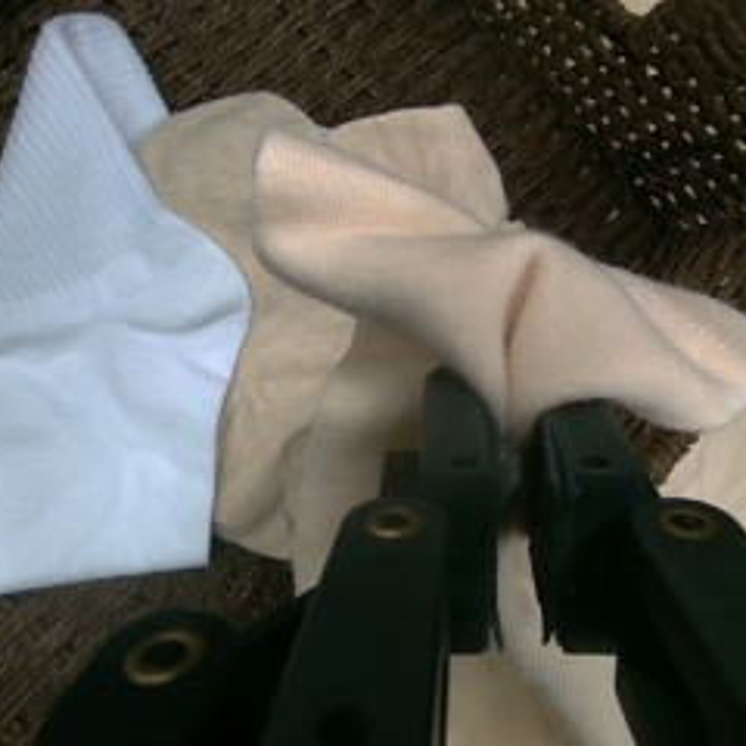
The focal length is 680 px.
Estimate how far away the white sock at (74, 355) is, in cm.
22.9
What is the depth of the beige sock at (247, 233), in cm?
23.8
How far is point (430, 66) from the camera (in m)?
0.285
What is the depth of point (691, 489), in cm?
31.9
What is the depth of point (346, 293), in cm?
9.1
